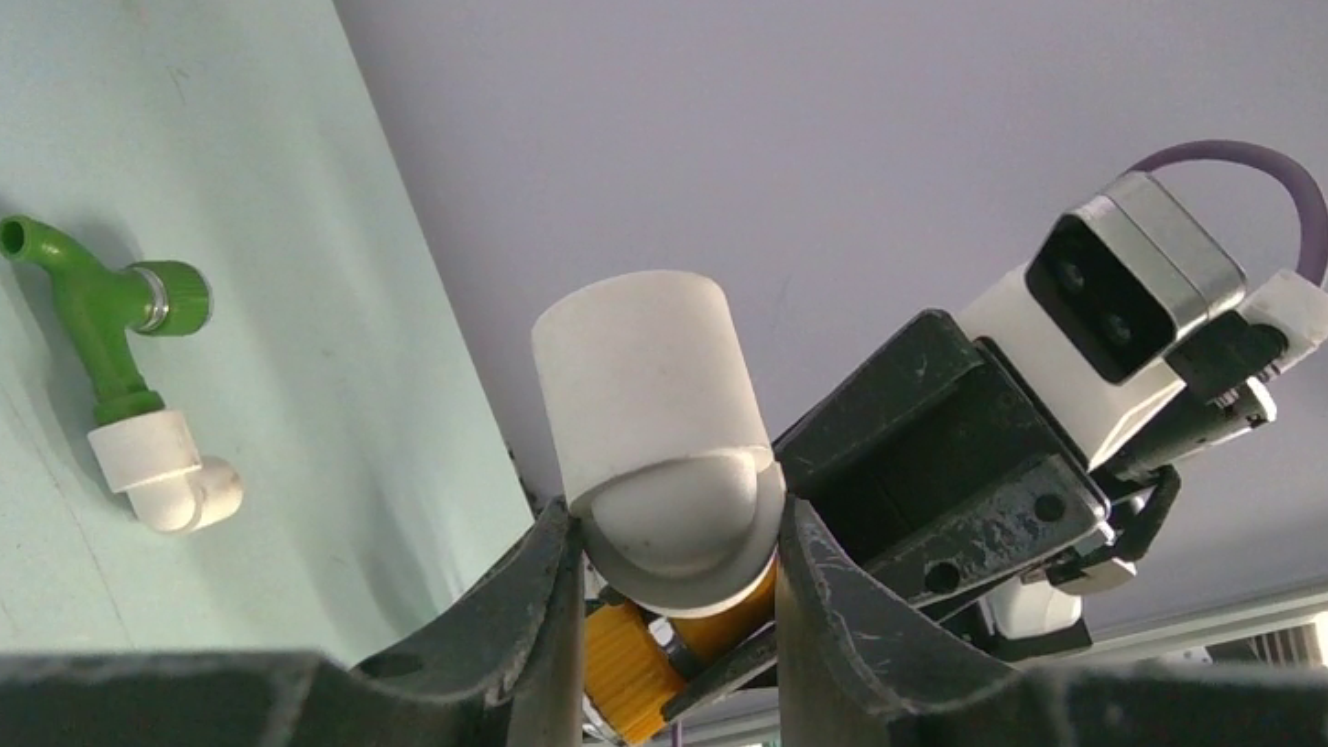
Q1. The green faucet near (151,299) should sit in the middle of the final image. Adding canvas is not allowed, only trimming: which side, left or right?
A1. right

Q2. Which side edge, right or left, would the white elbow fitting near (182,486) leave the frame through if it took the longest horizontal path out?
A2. right

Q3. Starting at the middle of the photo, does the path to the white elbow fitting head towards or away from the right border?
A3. away from

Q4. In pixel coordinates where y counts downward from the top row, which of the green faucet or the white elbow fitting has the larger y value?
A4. the white elbow fitting

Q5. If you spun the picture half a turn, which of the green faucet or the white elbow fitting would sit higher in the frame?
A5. the white elbow fitting

